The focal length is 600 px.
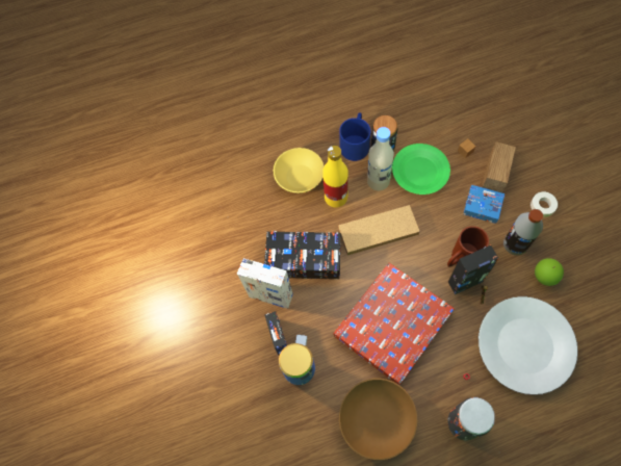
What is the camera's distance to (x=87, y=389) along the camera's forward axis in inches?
54.92

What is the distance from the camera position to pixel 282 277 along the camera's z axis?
4.227ft

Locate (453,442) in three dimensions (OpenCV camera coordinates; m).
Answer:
(0.315, 0.463, 1.302)

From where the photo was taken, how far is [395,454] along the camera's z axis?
126.9cm

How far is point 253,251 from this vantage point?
4.939ft

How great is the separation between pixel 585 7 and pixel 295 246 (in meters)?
1.16

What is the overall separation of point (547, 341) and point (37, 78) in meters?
1.55

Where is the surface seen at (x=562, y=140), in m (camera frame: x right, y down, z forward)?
(0.682, -0.249, 1.581)

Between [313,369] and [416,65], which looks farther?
[416,65]

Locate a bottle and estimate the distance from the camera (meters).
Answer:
[335,179], 1.406 meters

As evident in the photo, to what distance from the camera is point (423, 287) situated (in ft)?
4.62

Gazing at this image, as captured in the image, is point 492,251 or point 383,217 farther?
point 383,217

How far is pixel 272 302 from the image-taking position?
1430 millimetres

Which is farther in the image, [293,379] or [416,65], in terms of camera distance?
[416,65]

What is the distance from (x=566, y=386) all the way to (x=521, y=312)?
19.1 cm

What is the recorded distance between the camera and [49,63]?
1.77 m

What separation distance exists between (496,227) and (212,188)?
742 millimetres

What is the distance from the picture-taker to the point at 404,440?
4.233ft

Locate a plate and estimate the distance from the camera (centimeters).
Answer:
(421, 169), 156.6 centimeters

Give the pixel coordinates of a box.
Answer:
(276, 332)
